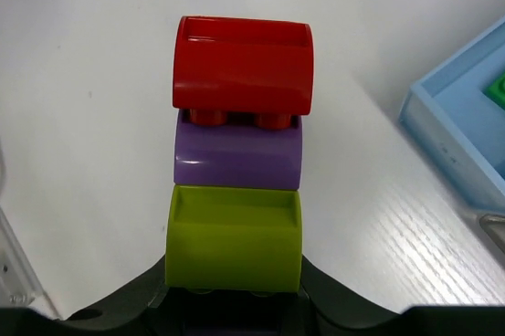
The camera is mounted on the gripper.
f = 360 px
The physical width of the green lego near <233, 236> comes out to 0.033 m.
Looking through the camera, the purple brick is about 0.091 m away.
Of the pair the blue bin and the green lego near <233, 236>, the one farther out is the blue bin.
